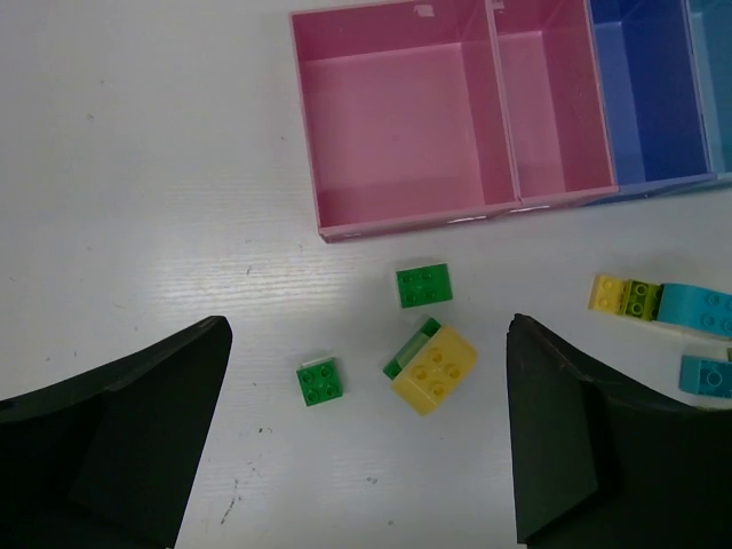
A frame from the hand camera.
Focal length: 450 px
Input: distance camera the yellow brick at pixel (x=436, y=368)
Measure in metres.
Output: ~0.307 m
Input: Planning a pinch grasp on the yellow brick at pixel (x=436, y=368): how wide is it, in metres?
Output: ~0.035 m
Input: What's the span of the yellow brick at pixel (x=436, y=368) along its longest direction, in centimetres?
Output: ~6.0 cm
